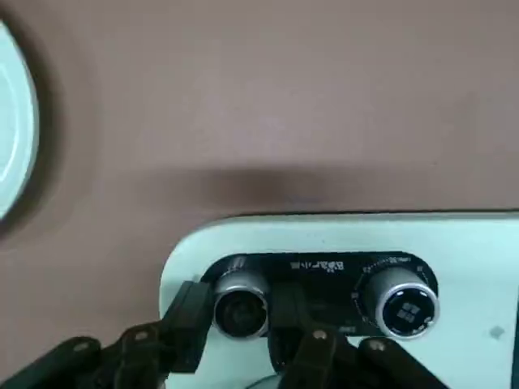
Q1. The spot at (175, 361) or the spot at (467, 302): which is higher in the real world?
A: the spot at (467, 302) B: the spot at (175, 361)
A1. B

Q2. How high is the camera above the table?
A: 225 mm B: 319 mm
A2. A

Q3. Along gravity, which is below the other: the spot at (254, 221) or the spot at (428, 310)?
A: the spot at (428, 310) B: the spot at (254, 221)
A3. B

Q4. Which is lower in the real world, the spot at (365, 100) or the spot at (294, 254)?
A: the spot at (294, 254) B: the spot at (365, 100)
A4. B

